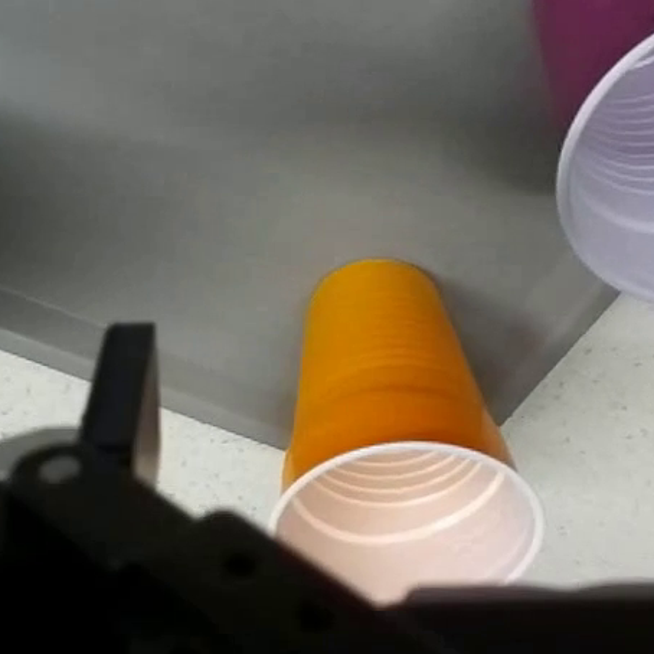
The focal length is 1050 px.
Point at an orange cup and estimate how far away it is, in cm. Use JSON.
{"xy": [409, 507], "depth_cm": 40.7}
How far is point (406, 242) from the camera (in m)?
0.43
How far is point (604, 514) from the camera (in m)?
0.53
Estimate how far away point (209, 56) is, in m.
0.38
